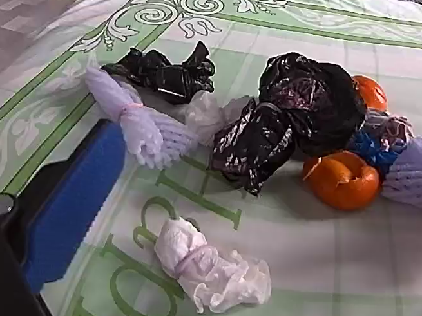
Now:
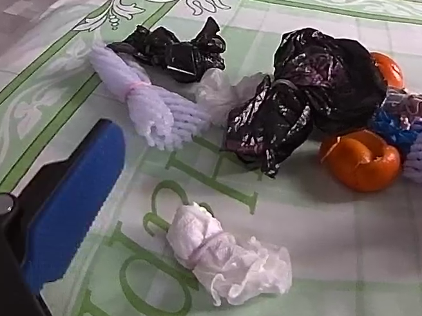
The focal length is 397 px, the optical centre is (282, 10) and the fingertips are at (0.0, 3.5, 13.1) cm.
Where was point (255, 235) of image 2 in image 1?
[236, 249]
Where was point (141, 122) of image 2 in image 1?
[132, 141]
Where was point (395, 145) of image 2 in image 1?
[374, 166]
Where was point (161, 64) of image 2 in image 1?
[153, 85]
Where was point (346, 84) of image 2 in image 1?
[329, 107]
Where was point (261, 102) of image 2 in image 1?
[245, 124]
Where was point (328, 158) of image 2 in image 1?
[310, 177]
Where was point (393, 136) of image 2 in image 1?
[373, 157]
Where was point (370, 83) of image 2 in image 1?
[350, 106]
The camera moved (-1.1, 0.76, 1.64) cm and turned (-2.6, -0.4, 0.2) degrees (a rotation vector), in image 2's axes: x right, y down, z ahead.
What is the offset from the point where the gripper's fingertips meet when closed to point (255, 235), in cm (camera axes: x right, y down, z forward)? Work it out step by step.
In image 1: (236, 249)
Lens distortion: too large to triangulate
Depth by eye ≈ 24.1 cm
Right of the camera ≈ -1.9 cm
Down from the camera ≈ 15.5 cm
Offset = (right, down, depth) - fingertips = (-1.9, 15.5, 24.1) - (0.0, 3.5, 13.1) = (-1.9, 12.0, 11.0) cm
Between the fingers? no
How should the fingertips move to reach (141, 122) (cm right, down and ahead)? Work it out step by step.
In image 1: (132, 141)
Lens distortion: too large to triangulate
Depth by eye ≈ 28.8 cm
Right of the camera ≈ -11.0 cm
Down from the camera ≈ 8.8 cm
Offset = (right, down, depth) - fingertips = (-11.0, 8.8, 28.8) - (0.0, 3.5, 13.1) = (-11.0, 5.3, 15.7) cm
Between the fingers? no
